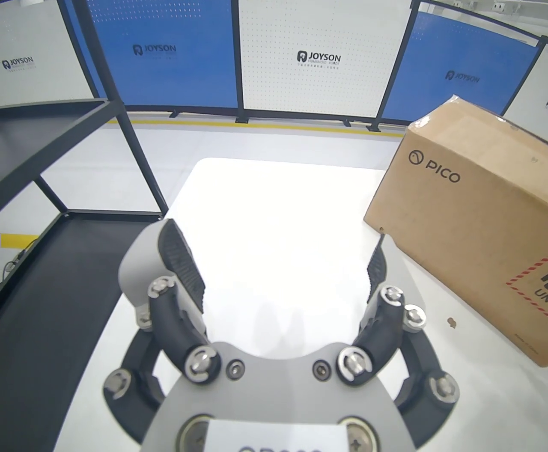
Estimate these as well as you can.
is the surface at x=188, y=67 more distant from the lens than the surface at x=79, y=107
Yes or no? Yes.
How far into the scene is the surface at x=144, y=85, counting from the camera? Roughly 1.90 meters from the viewpoint.
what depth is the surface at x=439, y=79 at Close to 1.94 meters.
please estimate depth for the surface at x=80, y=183 It's about 1.37 meters away.
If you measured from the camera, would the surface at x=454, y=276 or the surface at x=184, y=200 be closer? The surface at x=454, y=276, it seems.
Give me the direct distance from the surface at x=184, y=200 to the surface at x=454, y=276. Best guess: 0.45 meters.
